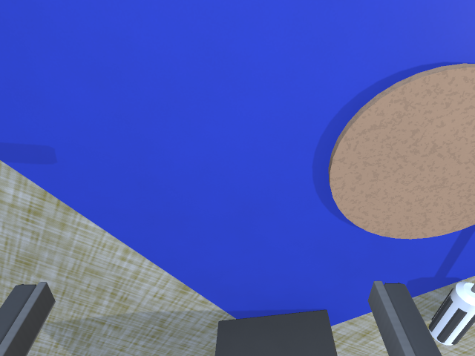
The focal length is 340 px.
(1) How far does the hand have to reach forward to get level with the coaster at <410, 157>?
Solution: 2.3 in
(2) How should I move, left or right, to get my gripper in line with the screwdriver?
Solution: right
(3) In which direction and by how much should the end effector translate sideways to align with the coaster?
Solution: right: 3.2 in
(4) Fingertips to the point at <257, 118>, what's the distance?
Solution: 2.9 in
(5) Is the point at <23, 266> right of the gripper or left of it?
Solution: left
(6) The point at <188, 143> is to the right of the end effector, true?
Solution: no
(7) What advance is still needed to bring the fingertips level with the screwdriver?
Solution: 2.1 in
(8) how far away is the point at <188, 143> from the camera in this shot
Solution: 5.9 in
